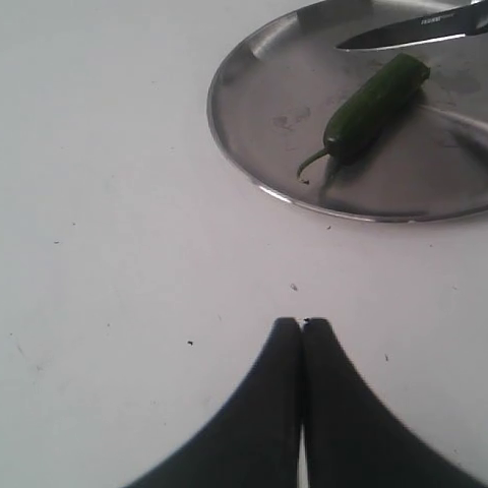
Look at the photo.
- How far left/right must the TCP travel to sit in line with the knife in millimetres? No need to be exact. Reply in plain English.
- Roughly 101 mm to the right.
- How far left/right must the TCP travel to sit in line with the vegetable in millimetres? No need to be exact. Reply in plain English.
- Roughly 39 mm to the right.
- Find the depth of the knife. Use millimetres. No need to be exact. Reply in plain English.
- The camera is 365 mm from the knife.
